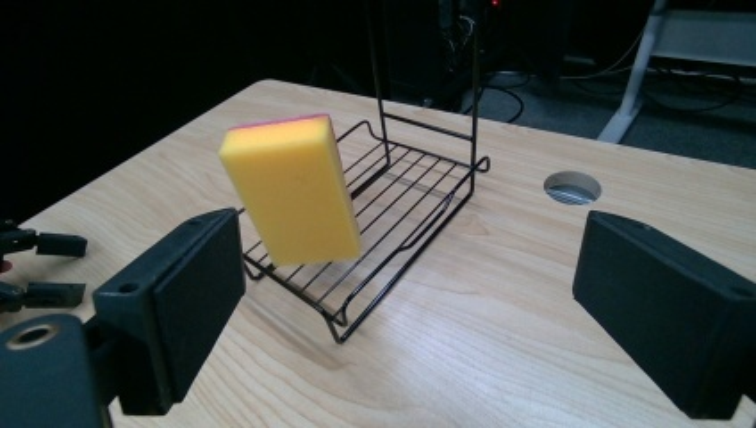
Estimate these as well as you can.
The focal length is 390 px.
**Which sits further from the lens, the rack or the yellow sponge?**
The rack

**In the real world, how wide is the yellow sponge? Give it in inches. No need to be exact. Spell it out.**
Three inches

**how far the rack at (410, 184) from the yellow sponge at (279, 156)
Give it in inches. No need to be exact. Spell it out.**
Eight inches

